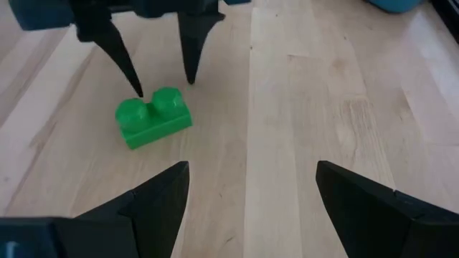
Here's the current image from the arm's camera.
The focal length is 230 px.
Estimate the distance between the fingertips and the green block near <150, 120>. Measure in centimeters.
13.1
